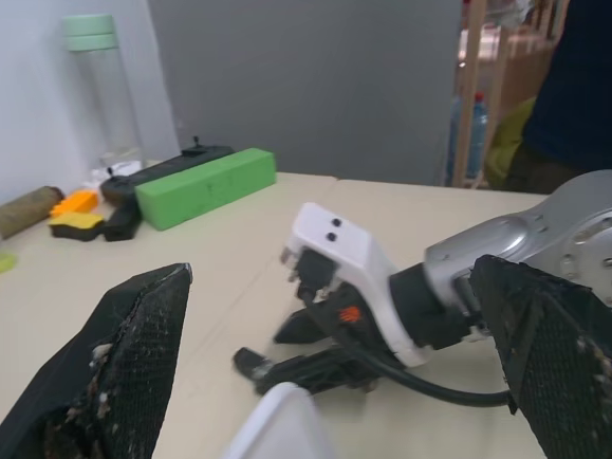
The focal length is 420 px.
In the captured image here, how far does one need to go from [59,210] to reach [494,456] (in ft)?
1.957

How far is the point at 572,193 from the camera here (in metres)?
0.213

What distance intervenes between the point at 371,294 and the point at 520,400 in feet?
0.482

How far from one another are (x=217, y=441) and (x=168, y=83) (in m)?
0.781

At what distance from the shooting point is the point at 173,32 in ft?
2.662

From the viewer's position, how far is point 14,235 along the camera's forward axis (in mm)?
576

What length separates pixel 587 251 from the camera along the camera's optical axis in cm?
19.3

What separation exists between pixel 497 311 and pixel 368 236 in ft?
0.530

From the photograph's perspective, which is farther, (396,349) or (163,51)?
(163,51)

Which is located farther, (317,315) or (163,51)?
(163,51)

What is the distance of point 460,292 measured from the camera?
0.718 feet

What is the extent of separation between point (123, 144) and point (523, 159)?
0.709m

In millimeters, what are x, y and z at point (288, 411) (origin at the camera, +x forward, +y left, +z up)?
(167, 7, -73)

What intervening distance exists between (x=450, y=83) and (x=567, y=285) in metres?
0.748

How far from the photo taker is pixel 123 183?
60.8cm

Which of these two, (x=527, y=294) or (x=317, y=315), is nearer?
(x=527, y=294)

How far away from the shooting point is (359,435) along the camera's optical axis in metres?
0.252

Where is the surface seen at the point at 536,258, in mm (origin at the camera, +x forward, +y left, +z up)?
(205, -112, -14)

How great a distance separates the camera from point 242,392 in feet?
0.955

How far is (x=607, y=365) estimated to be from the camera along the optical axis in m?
0.061

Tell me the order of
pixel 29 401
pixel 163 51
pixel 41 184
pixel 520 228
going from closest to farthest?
pixel 29 401 → pixel 520 228 → pixel 41 184 → pixel 163 51

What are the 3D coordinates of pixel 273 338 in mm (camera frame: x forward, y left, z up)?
(332, 26, -87)

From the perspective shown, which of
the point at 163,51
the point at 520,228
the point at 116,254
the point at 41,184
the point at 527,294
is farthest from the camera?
the point at 163,51
